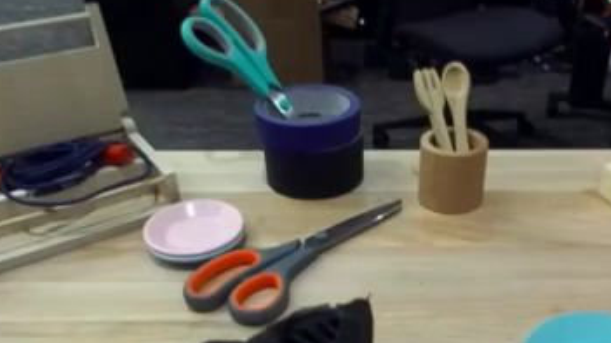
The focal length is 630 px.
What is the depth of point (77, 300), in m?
0.47
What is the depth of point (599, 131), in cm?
264.1
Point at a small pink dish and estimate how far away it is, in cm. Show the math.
Pixel: (194, 227)
Edges: (143, 233), (243, 222)
Size in the image = √((243 − 143)² + (233 − 222)²) = 101 px
Actual size ≈ 8.0 cm
Depth = focal length × actual size ÷ size in the image = 630 × 8.0 ÷ 101 = 49.9 cm
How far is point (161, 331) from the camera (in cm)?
43.9
